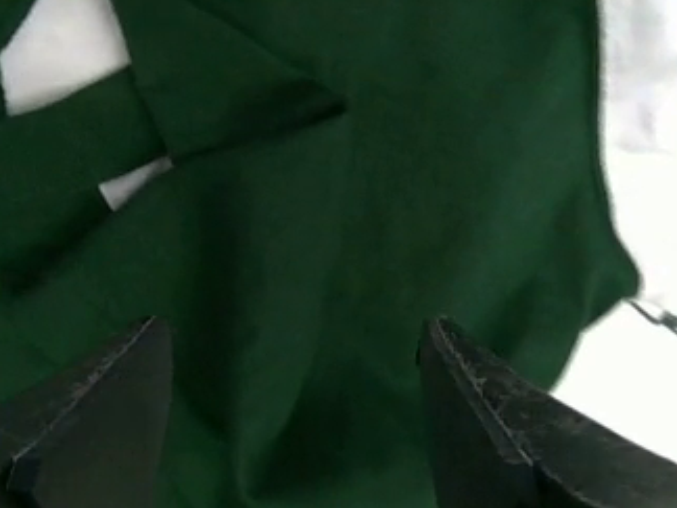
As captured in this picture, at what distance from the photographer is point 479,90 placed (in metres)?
0.231

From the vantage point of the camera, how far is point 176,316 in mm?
233

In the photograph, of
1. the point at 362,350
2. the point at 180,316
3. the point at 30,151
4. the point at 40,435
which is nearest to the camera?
the point at 40,435

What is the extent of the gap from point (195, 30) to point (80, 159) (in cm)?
4.6

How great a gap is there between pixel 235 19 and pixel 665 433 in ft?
0.812

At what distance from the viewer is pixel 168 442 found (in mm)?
256

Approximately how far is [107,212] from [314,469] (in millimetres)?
97

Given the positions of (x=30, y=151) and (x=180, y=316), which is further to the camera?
(x=180, y=316)

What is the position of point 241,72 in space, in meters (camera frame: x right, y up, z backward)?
(-0.025, 0.047, -0.210)

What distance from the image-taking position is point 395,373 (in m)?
0.263

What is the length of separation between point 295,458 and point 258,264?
0.063 metres

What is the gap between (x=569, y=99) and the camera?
0.241 metres

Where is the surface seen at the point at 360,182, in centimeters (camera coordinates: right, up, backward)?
(0.6, 2.0, -23.4)

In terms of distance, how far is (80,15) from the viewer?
0.664 feet

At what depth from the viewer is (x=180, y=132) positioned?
0.705 ft

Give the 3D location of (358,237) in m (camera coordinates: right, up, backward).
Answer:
(0.006, 0.005, -0.242)

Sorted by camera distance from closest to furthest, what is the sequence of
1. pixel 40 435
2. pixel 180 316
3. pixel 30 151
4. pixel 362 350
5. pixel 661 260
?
1. pixel 40 435
2. pixel 30 151
3. pixel 180 316
4. pixel 362 350
5. pixel 661 260

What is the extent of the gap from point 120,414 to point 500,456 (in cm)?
5.3

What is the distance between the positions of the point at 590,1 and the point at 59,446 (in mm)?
196

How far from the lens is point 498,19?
0.224 metres

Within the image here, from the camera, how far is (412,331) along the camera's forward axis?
0.850 ft

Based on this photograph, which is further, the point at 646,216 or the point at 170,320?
the point at 646,216

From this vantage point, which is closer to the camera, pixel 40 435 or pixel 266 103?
pixel 40 435
